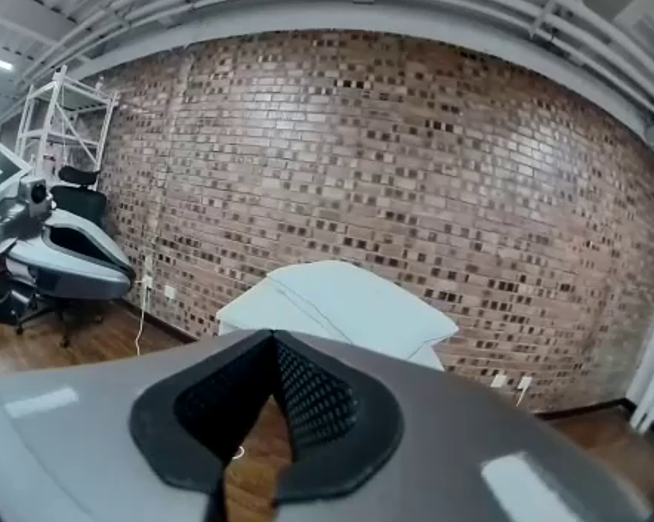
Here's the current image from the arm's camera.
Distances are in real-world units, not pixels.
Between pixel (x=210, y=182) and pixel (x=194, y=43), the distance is 47.7 inches.
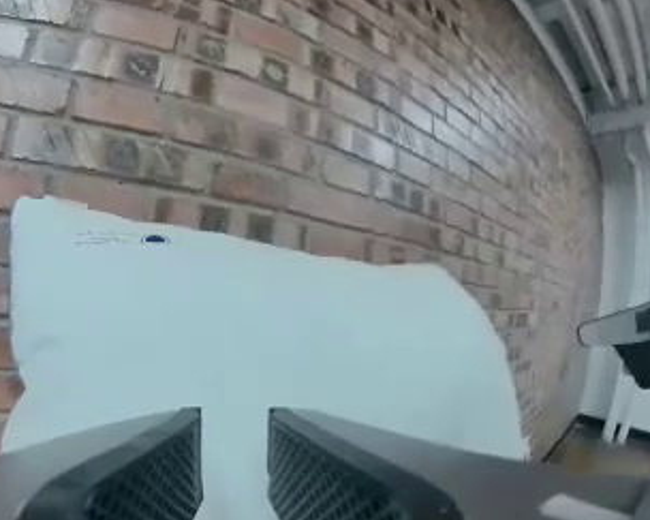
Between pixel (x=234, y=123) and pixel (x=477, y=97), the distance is 30.6 inches.
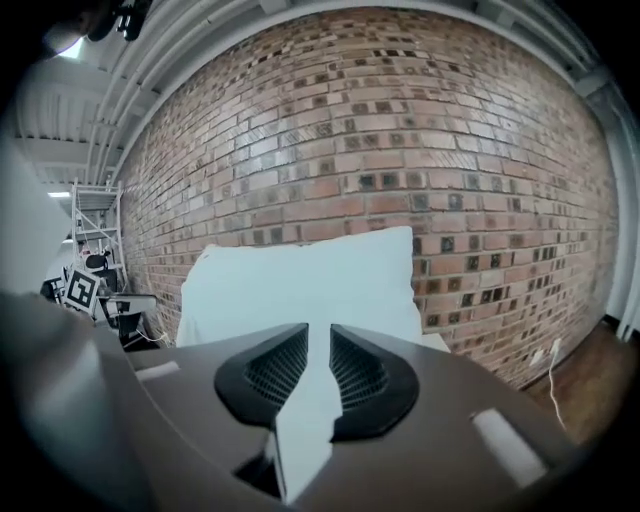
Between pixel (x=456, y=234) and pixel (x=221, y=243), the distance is 31.0 inches.
